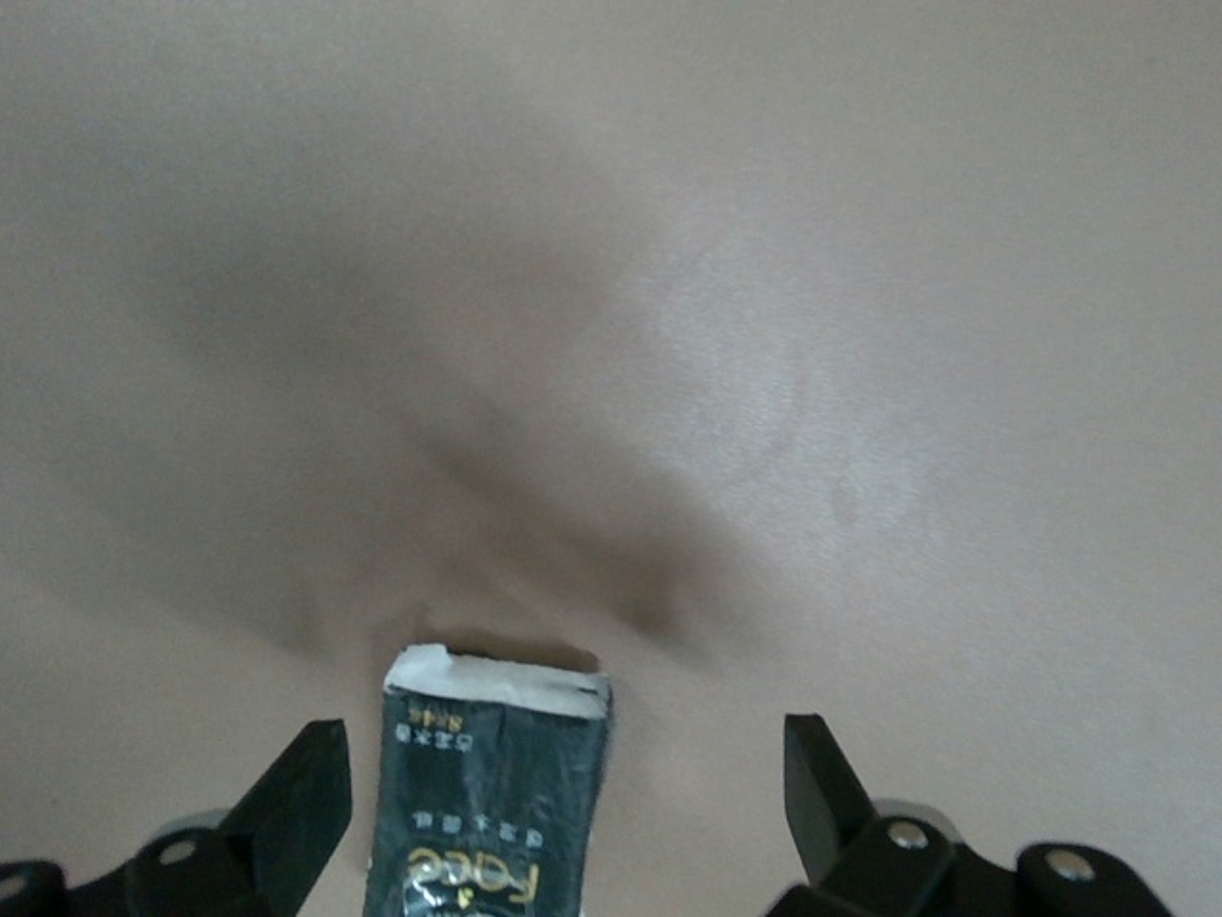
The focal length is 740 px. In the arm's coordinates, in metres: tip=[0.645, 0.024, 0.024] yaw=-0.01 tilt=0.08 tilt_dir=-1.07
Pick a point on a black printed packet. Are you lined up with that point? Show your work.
Black printed packet: at (493, 746)
Going straight down, the gripper lands at: (567, 730)
Error right in the image ≈ -0.016 m
Error up in the image ≈ 0.000 m
Image right, in the arm's axes = (cos(yaw), sin(yaw)) = (cos(-0.01), sin(-0.01)) = (1.000, -0.010)
Image up, in the arm's axes = (-sin(yaw), cos(yaw)) = (0.010, 1.000)
Move = error right × image right + error up × image up = -0.016 × (1.000, -0.010) + 0.000 × (0.010, 1.000) = (-0.016, 0.000) m
Target = tip + move = (0.645, 0.024) + (-0.016, 0.000) = (0.629, 0.024) m
Length of the move = √((-0.016)² + 0.000²) = 0.016 m
Lined up (within 0.02 m)? 0.016 < 0.02, so yes
